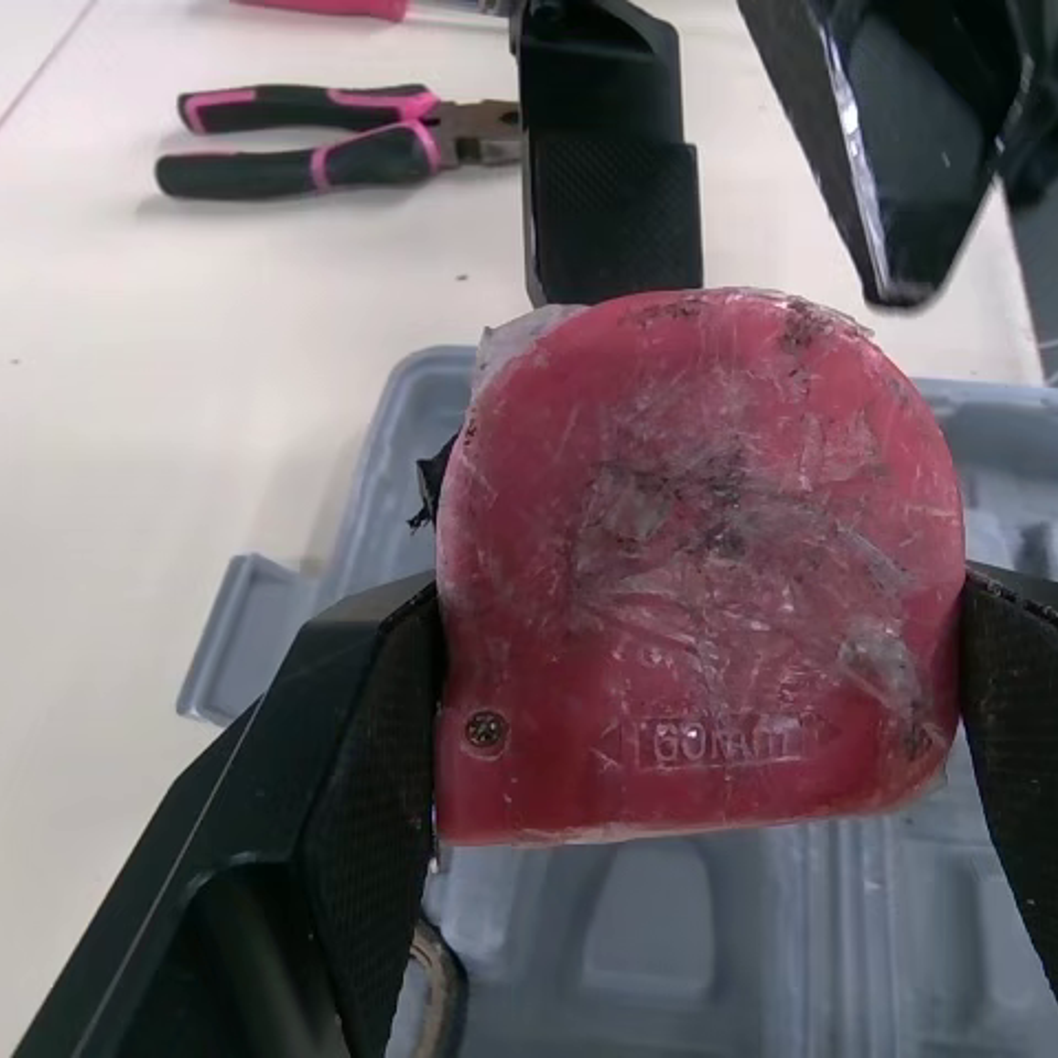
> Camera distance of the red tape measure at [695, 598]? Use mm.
92 mm
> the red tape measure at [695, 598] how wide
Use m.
0.058 m
